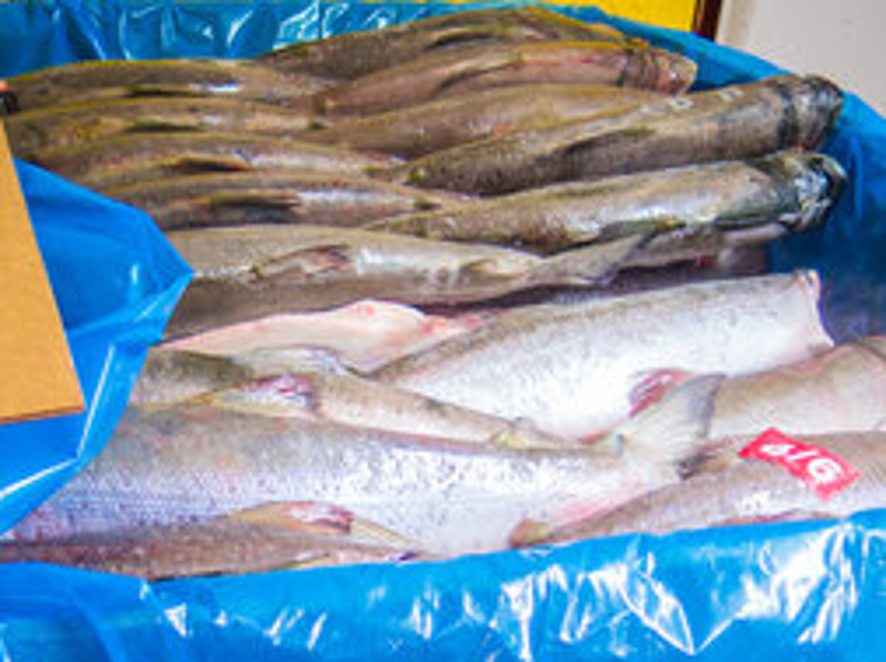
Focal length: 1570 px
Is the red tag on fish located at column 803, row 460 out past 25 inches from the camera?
Yes
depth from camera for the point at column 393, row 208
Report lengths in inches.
55.0 inches
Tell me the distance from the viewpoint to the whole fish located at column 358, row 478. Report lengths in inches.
41.8 inches
